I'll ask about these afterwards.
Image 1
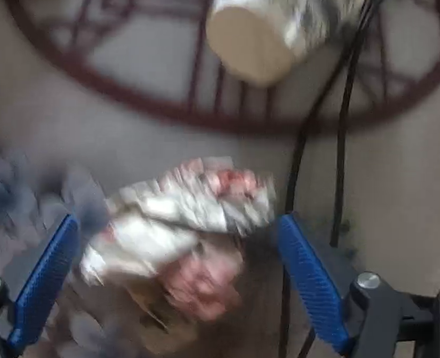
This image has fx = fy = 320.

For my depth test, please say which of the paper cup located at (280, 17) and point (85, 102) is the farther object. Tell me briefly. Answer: My answer is point (85, 102).
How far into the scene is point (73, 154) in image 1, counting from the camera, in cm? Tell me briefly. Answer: Maybe 16.3 centimeters.
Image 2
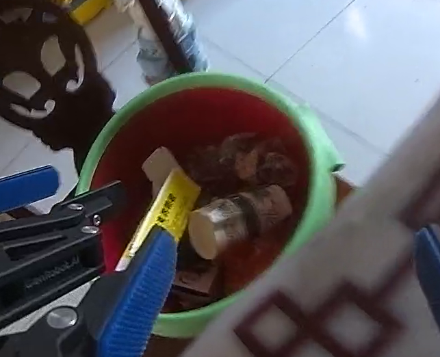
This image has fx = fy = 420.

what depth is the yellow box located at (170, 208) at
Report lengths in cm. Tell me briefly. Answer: I'd estimate 40.1 centimeters.
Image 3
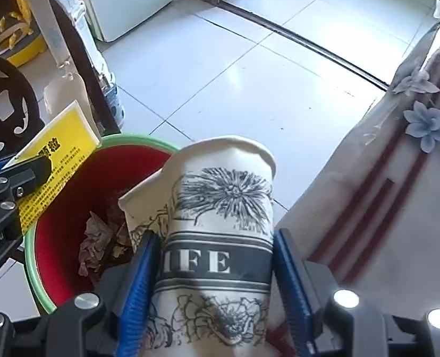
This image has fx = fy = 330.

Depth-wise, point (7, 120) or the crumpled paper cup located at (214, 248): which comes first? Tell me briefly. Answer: Pretty sure it's the crumpled paper cup located at (214, 248).
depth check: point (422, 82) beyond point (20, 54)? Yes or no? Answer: no
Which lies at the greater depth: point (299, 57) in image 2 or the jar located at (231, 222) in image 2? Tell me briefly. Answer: That's point (299, 57) in image 2.
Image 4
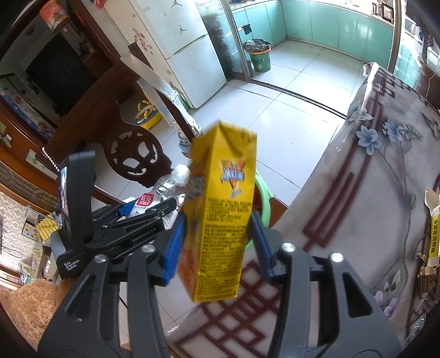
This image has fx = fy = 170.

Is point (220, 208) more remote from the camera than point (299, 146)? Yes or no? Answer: no
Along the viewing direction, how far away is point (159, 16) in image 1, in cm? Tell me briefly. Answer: It's 17.3 centimeters away.
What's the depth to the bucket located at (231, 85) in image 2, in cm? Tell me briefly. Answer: It's about 39.8 centimeters away.
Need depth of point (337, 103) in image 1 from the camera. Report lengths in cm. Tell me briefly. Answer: 17.7 centimeters or so.
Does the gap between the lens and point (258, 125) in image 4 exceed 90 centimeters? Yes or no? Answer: yes
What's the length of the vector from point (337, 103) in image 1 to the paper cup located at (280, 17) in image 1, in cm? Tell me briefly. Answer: About 6.8 centimeters apart.
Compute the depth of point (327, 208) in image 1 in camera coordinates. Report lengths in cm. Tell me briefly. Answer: Roughly 17.1 centimeters from the viewpoint.
